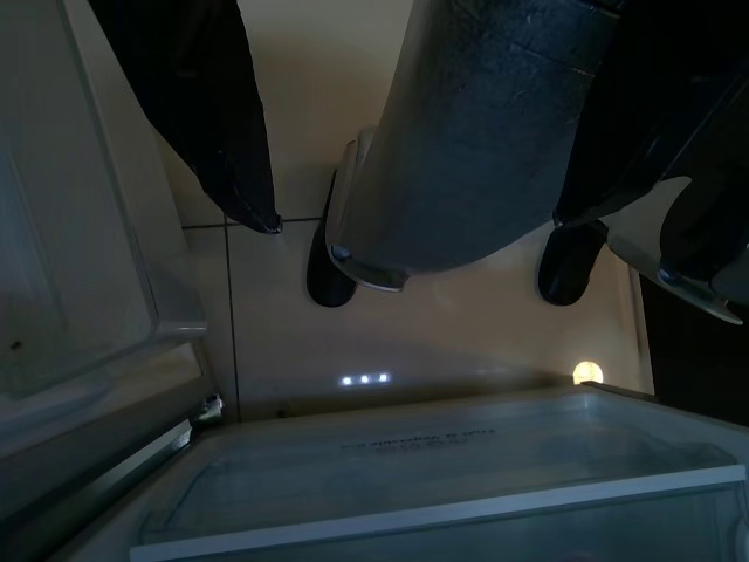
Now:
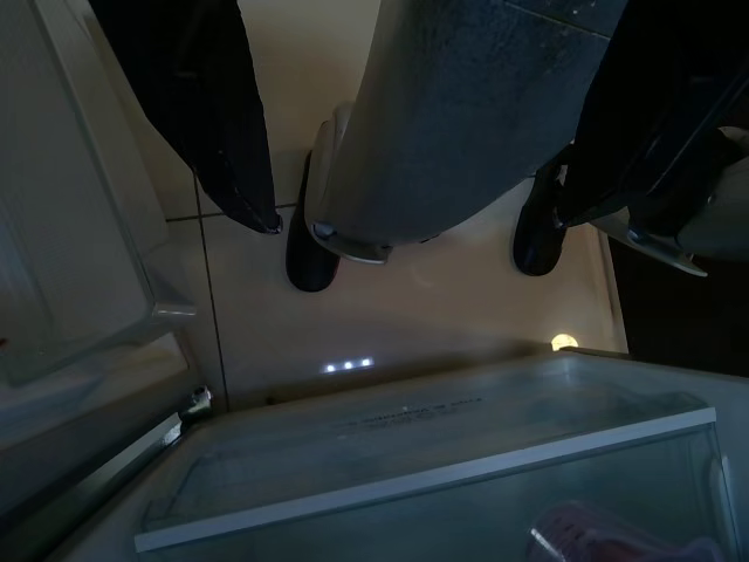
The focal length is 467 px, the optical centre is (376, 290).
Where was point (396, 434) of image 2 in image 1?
[404, 462]
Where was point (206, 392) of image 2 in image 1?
[218, 400]
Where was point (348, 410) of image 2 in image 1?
[358, 430]
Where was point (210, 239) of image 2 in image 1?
[233, 247]
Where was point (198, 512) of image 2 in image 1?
[197, 528]
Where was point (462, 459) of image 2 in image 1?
[471, 497]
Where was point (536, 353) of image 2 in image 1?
[556, 385]
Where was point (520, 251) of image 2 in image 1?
[545, 279]
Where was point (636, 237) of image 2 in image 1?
[667, 277]
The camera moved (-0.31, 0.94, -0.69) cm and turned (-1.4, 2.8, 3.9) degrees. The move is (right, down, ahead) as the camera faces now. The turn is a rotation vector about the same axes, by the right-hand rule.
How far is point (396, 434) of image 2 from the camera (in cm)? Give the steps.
Same point in image 1: (404, 462)
Lens distortion: small
Corrected for the turn = (404, 462) rotated by (1.4, -2.8, -3.9) degrees = (392, 447)
Parallax in y = 447 - 434 = 13 px
Pixels from centre = 447 - 290 = 157 px
Depth = (focal length * move down - pixels from centre * move ahead) / parallax = (467 * 0.94 - 157 * (-0.69)) / 13 = (438.98 - (-108.33)) / 13 = 547.31 / 13 = 42.1 cm
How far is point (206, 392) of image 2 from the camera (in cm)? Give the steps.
Same point in image 1: (218, 400)
Lens distortion: small
Corrected for the turn = (218, 400) rotated by (1.4, -2.8, -3.9) degrees = (201, 401)
Parallax in y = 401 - 392 = 9 px, too small to triangulate
Depth by eye ~ 54.6 cm
